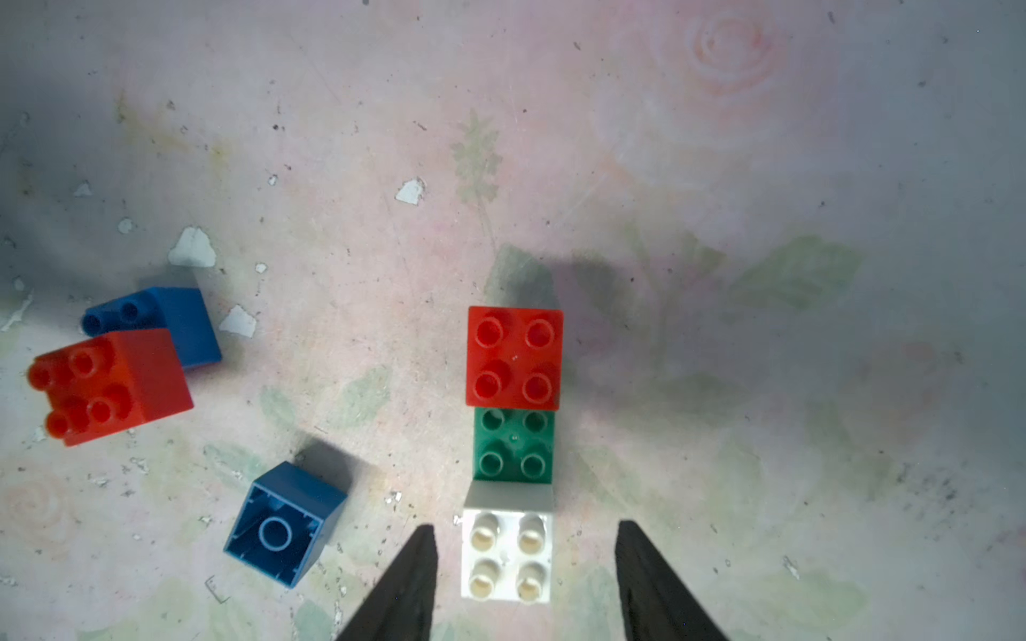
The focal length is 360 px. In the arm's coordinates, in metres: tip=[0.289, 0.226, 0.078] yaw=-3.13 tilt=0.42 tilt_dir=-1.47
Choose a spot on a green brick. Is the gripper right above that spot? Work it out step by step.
Green brick: pixel (513, 444)
Spot straight below the gripper: (521, 468)
Gap right in the image ≈ -0.003 m
Gap up in the image ≈ 0.008 m
Image right, in the arm's axes = (cos(yaw), sin(yaw)) = (cos(-3.13), sin(-3.13)) = (-1.000, -0.012)
Image up, in the arm's axes = (-sin(yaw), cos(yaw)) = (0.012, -1.000)
Move = gap right * image right + gap up * image up = -0.003 * (-1.000, -0.012) + 0.008 * (0.012, -1.000) = (0.003, -0.008) m
New position = tip + move = (0.289, 0.226) + (0.003, -0.008) = (0.292, 0.218) m
Distance to move = sqrt(0.003^2 + (-0.008)^2) = 0.009 m
Lined up (within 0.02 m)? 0.009 < 0.02, so yes
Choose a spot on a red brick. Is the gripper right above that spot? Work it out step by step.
Red brick: pixel (514, 358)
Spot straight below the gripper: (521, 468)
Gap right in the image ≈ -0.002 m
Gap up in the image ≈ 0.040 m
Image right, in the arm's axes = (cos(yaw), sin(yaw)) = (cos(-3.13), sin(-3.13)) = (-1.000, -0.012)
Image up, in the arm's axes = (-sin(yaw), cos(yaw)) = (0.012, -1.000)
Move = gap right * image right + gap up * image up = -0.002 * (-1.000, -0.012) + 0.040 * (0.012, -1.000) = (0.002, -0.040) m
New position = tip + move = (0.289, 0.226) + (0.002, -0.040) = (0.291, 0.186) m
Distance to move = sqrt(0.002^2 + (-0.040)^2) = 0.040 m
Lined up (within 0.02 m)? 0.040 >= 0.02, so no
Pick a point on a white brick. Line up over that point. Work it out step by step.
White brick: pixel (508, 555)
Spot straight below the gripper: (521, 468)
Gap right in the image ≈ -0.003 m
Gap up in the image ≈ -0.021 m
Image right, in the arm's axes = (cos(yaw), sin(yaw)) = (cos(-3.13), sin(-3.13)) = (-1.000, -0.012)
Image up, in the arm's axes = (-sin(yaw), cos(yaw)) = (0.012, -1.000)
Move = gap right * image right + gap up * image up = -0.003 * (-1.000, -0.012) + (-0.021) * (0.012, -1.000) = (0.003, 0.021) m
New position = tip + move = (0.289, 0.226) + (0.003, 0.021) = (0.292, 0.247) m
Distance to move = sqrt(0.003^2 + 0.021^2) = 0.021 m
Lined up to begin with (within 0.02 m)? 0.021 >= 0.02, so no
